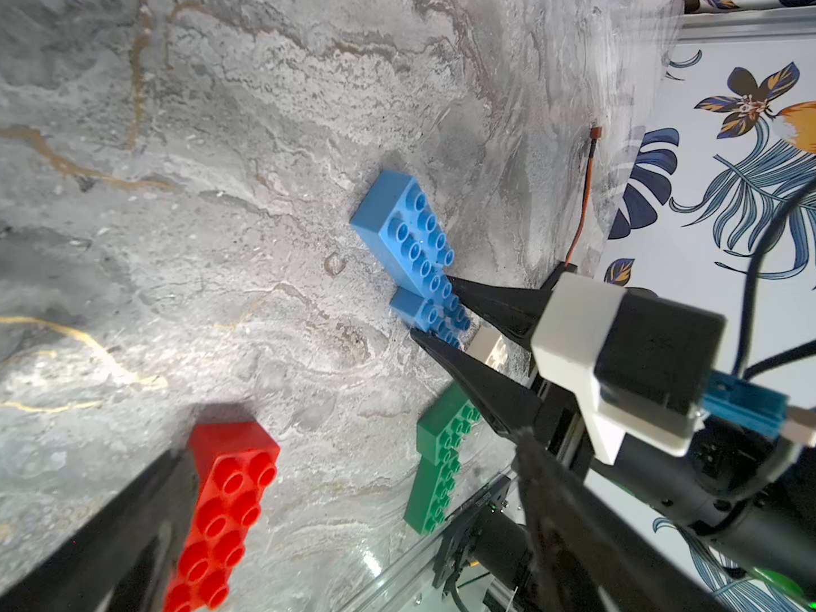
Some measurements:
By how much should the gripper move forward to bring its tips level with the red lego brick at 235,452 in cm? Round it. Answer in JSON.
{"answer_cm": 3}

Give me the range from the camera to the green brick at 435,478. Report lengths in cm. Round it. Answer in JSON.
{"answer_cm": 31}

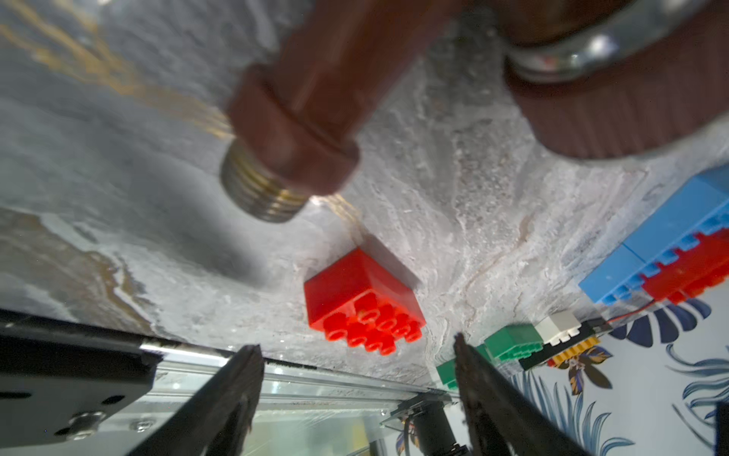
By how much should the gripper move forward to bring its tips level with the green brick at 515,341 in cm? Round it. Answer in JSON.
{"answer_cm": 12}

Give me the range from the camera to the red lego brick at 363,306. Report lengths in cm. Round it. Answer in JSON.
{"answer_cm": 11}

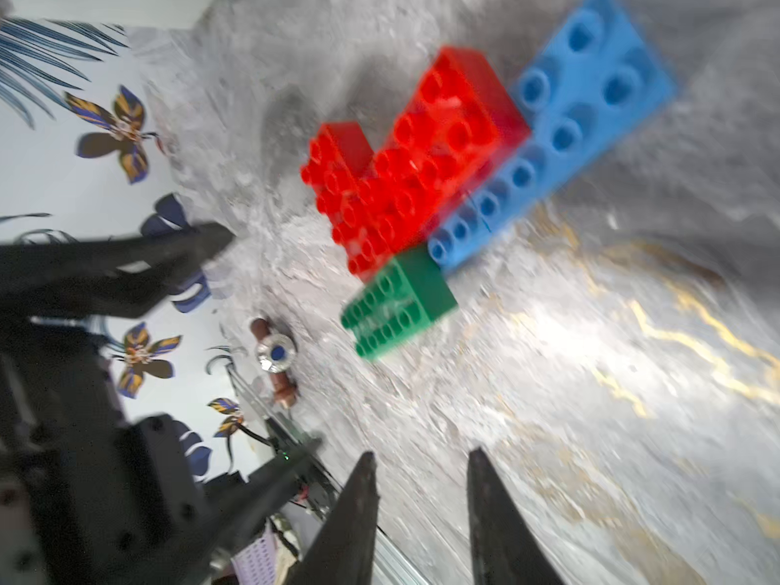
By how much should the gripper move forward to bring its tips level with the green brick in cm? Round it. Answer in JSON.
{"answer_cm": 6}

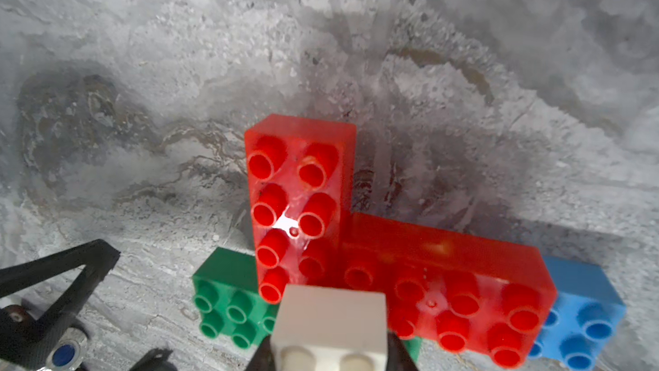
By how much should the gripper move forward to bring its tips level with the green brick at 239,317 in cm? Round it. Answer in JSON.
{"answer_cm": 3}

